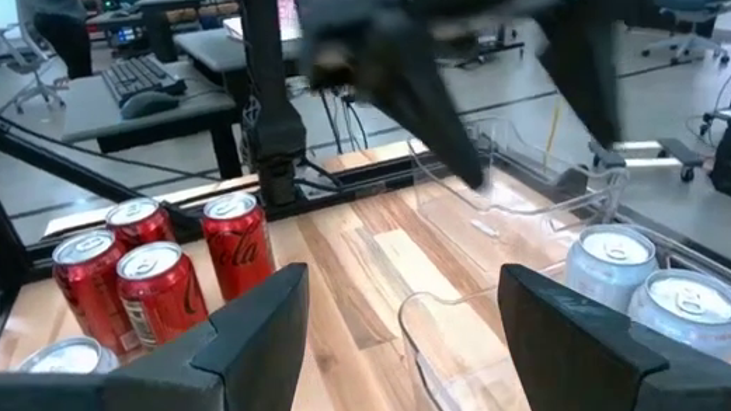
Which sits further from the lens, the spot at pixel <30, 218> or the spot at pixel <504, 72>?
the spot at pixel <504, 72>

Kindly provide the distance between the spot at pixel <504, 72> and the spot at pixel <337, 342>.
4359 millimeters

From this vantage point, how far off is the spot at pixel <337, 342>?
464 millimeters

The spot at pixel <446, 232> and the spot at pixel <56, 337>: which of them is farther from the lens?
the spot at pixel <446, 232>

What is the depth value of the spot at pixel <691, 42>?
4029 millimeters

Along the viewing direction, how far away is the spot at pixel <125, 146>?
964 millimeters

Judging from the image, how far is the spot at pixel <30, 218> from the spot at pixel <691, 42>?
5225 millimeters

